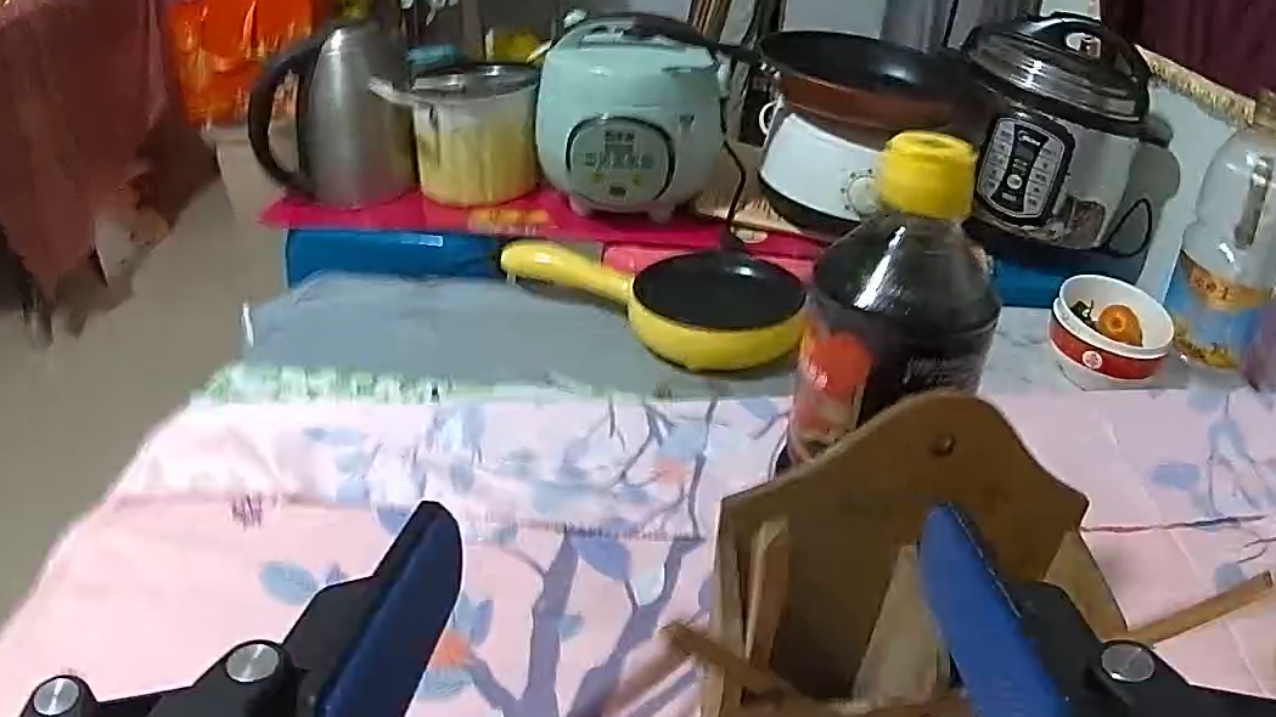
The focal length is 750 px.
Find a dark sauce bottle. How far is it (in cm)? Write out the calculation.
Location: (893, 319)
Endpoints: (808, 292), (996, 326)
Size in the image = √((996 - 808)² + (326 - 292)²) = 191 px
True size ≈ 7.2 cm
Depth = focal length × true size / size in the image = 750 × 7.2 / 191 = 28.3 cm
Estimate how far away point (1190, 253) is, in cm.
61.1
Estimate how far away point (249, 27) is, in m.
1.489
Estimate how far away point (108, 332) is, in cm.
132.3
